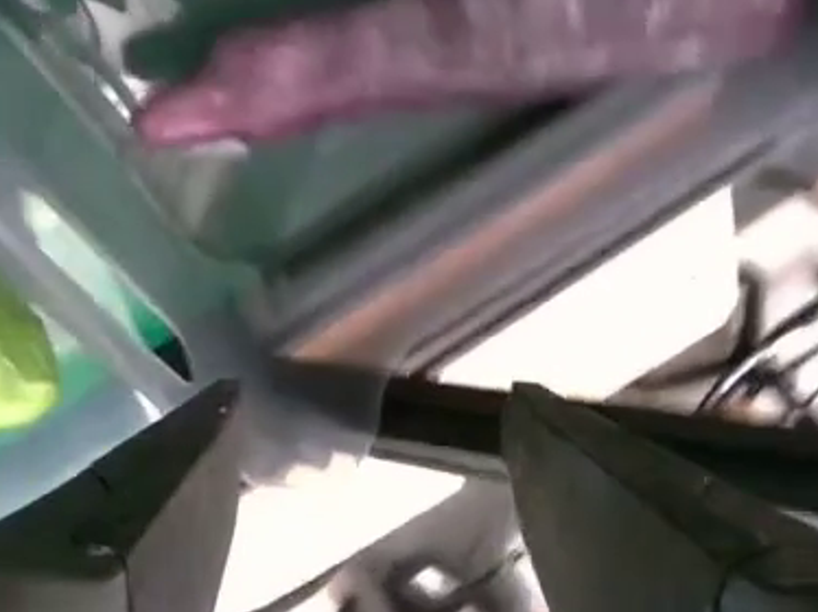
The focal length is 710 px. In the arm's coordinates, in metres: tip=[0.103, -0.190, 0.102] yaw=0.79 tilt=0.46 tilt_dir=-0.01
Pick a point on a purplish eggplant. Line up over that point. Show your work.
Purplish eggplant: pixel (480, 22)
Where the gripper would land: (216, 117)
Gap right in the image ≈ 0.058 m
Gap up in the image ≈ 0.028 m
Image right, in the arm's axes = (cos(yaw), sin(yaw)) = (cos(0.79), sin(0.79)) = (0.704, 0.710)
Image up, in the arm's axes = (-sin(yaw), cos(yaw)) = (-0.710, 0.704)
Move = gap right × image right + gap up × image up = 0.058 × (0.704, 0.710) + 0.028 × (-0.710, 0.704) = (0.021, 0.061) m
Goal = tip + move = (0.103, -0.190) + (0.021, 0.061) = (0.124, -0.129) m
Length of the move = √(0.021² + 0.061²) = 0.065 m
Lined up before moving (within 0.02 m)? 0.065 ≥ 0.02, so no
